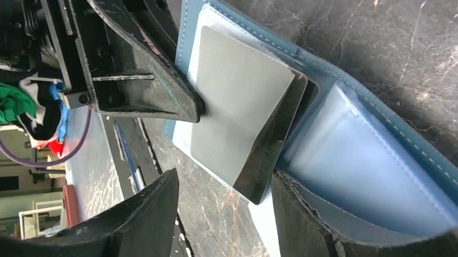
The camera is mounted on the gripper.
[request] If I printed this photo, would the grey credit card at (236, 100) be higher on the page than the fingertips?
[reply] Yes.
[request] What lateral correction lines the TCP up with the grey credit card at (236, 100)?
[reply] Just about 0.6cm right.
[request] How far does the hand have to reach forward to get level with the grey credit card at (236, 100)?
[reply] 2.2cm.
